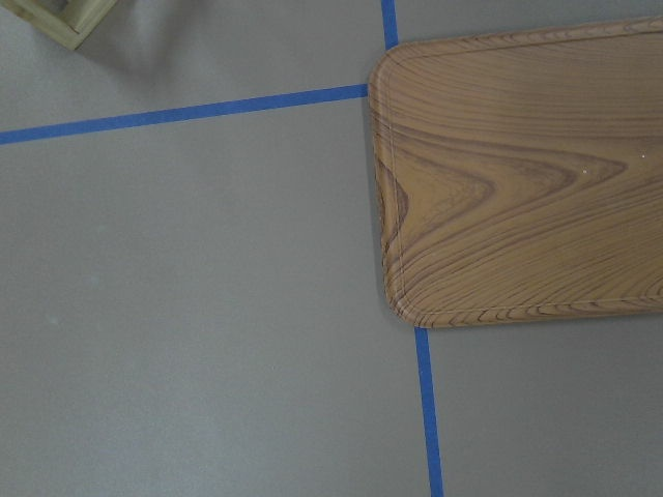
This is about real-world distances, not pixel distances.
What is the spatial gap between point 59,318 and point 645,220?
47.3 cm

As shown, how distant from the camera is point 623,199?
35.6cm

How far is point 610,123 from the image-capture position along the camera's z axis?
13.93 inches

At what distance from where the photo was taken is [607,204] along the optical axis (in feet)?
1.171

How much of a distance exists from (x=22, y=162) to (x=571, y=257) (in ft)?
1.474

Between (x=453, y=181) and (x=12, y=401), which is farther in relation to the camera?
(x=12, y=401)

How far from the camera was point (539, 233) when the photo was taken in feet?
1.187

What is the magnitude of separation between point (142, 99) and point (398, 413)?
1.079 feet

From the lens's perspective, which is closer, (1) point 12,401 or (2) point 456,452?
(2) point 456,452

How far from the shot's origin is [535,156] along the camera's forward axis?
1.180ft

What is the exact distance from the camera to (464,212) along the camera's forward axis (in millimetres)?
366

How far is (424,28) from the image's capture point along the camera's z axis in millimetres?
373

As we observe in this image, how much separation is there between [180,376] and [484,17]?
0.375m

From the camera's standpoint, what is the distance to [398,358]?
0.385 meters

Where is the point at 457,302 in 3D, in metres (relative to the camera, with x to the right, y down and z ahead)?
(0.096, 0.040, 0.370)

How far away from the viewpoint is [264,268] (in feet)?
1.285

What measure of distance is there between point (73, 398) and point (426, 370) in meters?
0.299

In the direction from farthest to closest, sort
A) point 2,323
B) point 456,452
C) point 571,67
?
point 2,323 > point 456,452 > point 571,67

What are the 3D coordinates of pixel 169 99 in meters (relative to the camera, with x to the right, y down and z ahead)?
(-0.132, -0.123, 0.392)

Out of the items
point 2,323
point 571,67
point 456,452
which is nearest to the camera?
point 571,67

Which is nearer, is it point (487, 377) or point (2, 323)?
point (487, 377)

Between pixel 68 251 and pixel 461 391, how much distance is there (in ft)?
1.127

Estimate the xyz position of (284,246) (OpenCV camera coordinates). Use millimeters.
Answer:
(-39, -4, 390)
